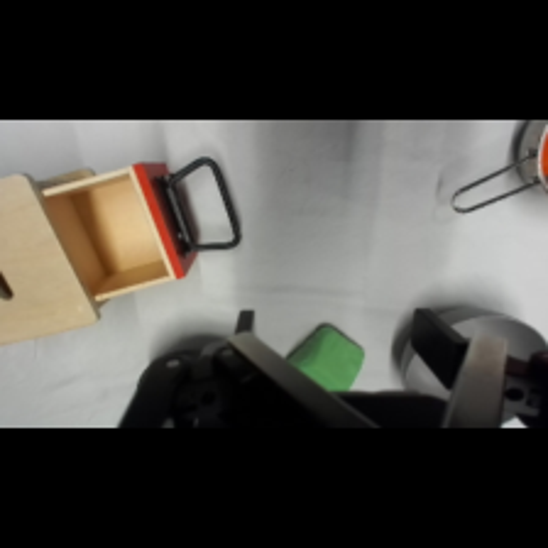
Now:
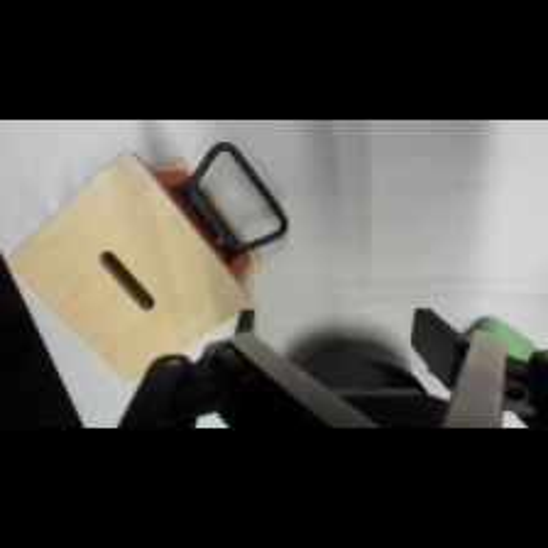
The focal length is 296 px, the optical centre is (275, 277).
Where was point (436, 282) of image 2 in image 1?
[285, 291]
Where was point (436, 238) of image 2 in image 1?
[283, 254]
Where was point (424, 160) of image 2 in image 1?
[269, 188]
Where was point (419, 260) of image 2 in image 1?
[270, 271]
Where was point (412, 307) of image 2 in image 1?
[266, 310]
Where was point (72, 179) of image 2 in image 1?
out of view
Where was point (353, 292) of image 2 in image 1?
[216, 294]
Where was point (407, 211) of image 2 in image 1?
[258, 229]
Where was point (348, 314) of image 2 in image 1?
[213, 312]
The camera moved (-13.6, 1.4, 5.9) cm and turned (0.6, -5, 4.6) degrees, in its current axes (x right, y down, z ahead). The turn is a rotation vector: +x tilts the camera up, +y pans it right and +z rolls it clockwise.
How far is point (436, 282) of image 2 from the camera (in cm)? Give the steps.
In image 1: (285, 291)
Lens distortion: small
Without the rotation = (285, 291) rotated by (-0.6, 5, -4.6) degrees = (312, 292)
Parallax in x = 312 − 436 = -124 px
Pixels from centre = 312 − 275 = 37 px
Depth = (focal length × move right − pixels from centre × move ahead) ÷ parallax = (296 × (-13.6) − 37 × 5.9) ÷ (-124) = (-4025.6 − 218.3) ÷ (-124) = -4243.9 ÷ (-124) = 34.2 cm
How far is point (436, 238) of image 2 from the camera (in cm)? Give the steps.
In image 1: (283, 254)
Lens distortion: small
Without the rotation = (283, 254) rotated by (-0.6, 5, -4.6) degrees = (307, 255)
Parallax in x = 307 − 436 = -129 px
Pixels from centre = 307 − 275 = 32 px
Depth = (focal length × move right − pixels from centre × move ahead) ÷ parallax = (296 × (-13.6) − 32 × 5.9) ÷ (-129) = (-4025.6 − 188.8) ÷ (-129) = -4214.4 ÷ (-129) = 32.7 cm
